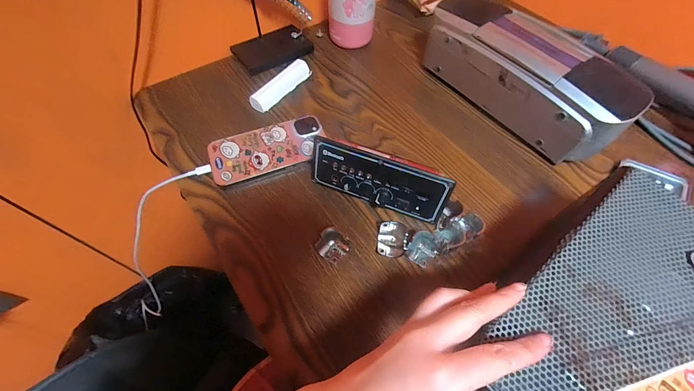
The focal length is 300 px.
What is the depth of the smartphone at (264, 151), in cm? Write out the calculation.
Opposite edges: (209, 164), (322, 133)
True size across the line of sight ≈ 14.5 cm
Size in pixels = sqrt((322 - 209)^2 + (164 - 133)^2) = 117 px
Depth = focal length * true size / size in pixels = 300 * 14.5 / 117 = 37.2 cm
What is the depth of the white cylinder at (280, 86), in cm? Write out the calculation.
Opposite edges: (253, 108), (307, 64)
True size across the line of sight ≈ 10.0 cm
Size in pixels = sqrt((307 - 253)^2 + (108 - 64)^2) = 70 px
Depth = focal length * true size / size in pixels = 300 * 10.0 / 70 = 42.9 cm
